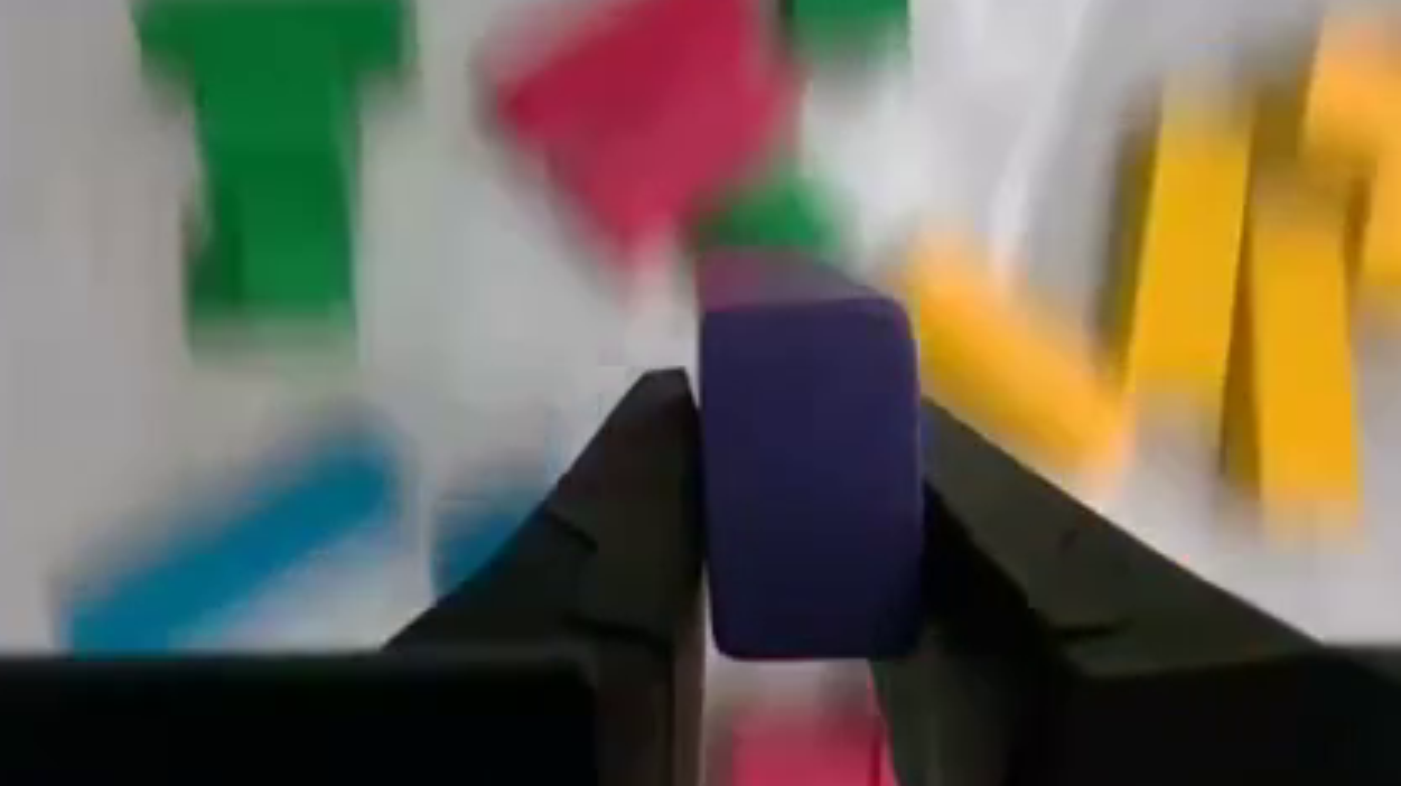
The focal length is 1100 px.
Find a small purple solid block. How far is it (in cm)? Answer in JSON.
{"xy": [804, 340], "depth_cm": 7.6}
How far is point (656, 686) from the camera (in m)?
0.06
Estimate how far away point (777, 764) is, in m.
0.22
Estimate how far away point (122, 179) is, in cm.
26.9
